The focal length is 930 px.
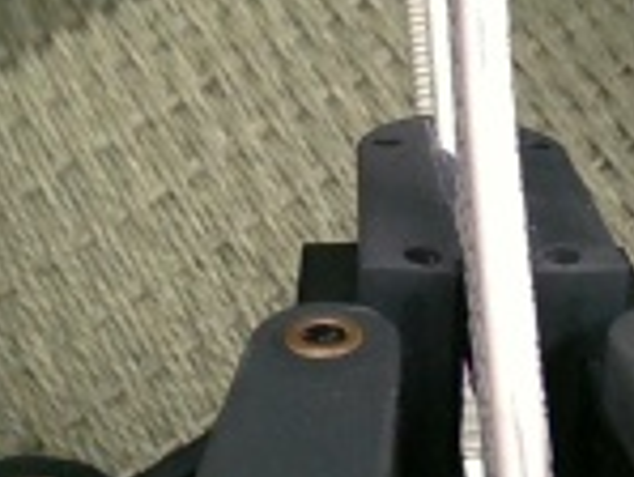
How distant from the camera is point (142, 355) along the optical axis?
260 millimetres

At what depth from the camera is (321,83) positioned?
0.292m

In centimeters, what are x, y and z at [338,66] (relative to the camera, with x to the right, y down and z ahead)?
(0.7, -5.5, 29.4)

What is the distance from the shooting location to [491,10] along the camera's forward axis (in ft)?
0.250

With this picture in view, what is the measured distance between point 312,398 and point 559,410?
27mm

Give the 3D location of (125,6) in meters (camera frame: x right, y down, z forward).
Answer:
(-0.063, -0.077, 0.308)

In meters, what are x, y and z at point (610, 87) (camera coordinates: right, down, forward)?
(0.094, -0.048, 0.287)

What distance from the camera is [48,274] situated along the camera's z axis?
0.272 meters

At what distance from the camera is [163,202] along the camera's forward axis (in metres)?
0.278

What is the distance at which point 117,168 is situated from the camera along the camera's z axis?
0.284 metres

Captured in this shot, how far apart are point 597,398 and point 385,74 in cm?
22.1

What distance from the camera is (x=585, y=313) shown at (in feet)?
0.283

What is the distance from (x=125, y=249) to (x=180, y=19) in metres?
0.082

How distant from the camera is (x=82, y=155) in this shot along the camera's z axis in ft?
0.942

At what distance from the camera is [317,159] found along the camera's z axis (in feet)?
0.920

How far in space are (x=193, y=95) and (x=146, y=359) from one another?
0.085 metres
